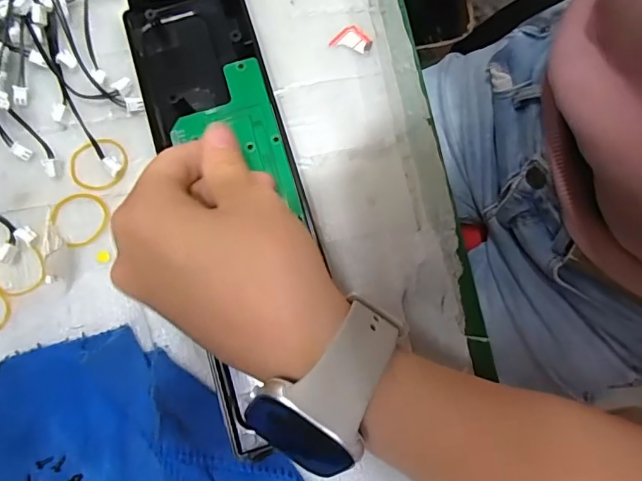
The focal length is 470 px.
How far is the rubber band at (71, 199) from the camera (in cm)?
24.7
